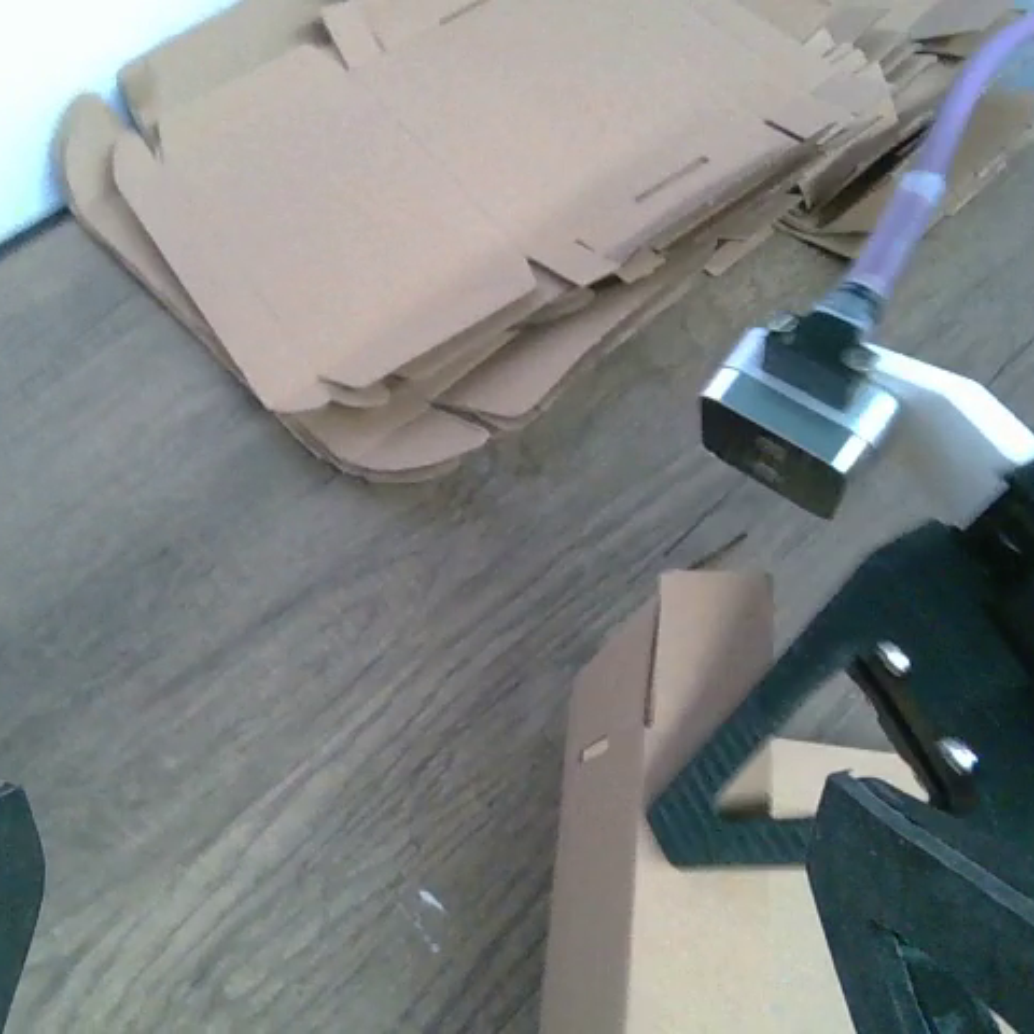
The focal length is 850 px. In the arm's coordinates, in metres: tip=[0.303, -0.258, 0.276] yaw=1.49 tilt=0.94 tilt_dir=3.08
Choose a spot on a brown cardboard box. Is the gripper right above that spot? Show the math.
Brown cardboard box: at (658, 948)
Spot straight below the gripper: (440, 940)
Gap right in the picture ≈ 0.048 m
Gap up in the picture ≈ -0.009 m
Picture right, in the arm's axes = (cos(yaw), sin(yaw)) = (cos(1.49), sin(1.49)) = (0.081, 0.997)
Picture up, in the arm's axes = (-sin(yaw), cos(yaw)) = (-0.997, 0.081)
Move = gap right × picture right + gap up × picture up = 0.048 × (0.081, 0.997) + (-0.009) × (-0.997, 0.081) = (0.013, 0.047) m
Goal = tip + move = (0.303, -0.258) + (0.013, 0.047) = (0.316, -0.211) m
Length of the move = √(0.013² + 0.047²) = 0.049 m
Lined up (within 0.02 m)? 0.049 ≥ 0.02, so no
